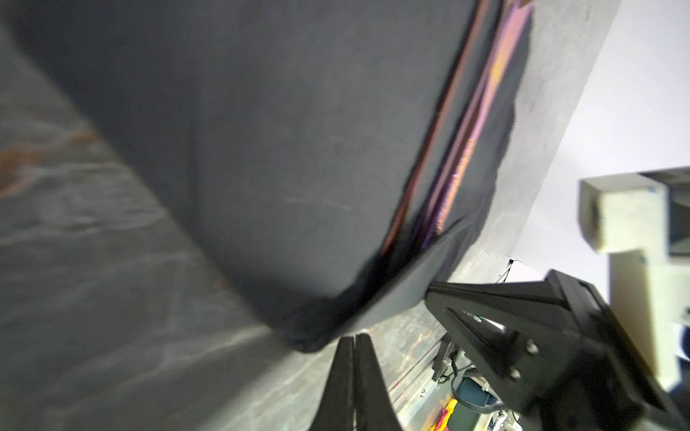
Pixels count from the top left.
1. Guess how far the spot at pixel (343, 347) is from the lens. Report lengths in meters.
0.083
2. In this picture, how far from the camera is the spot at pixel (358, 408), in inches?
2.5
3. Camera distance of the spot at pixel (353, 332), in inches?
4.4
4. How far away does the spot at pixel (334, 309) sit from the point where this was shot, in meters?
0.103
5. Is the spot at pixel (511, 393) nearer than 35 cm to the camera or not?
yes
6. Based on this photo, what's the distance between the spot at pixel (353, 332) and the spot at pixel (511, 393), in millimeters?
116
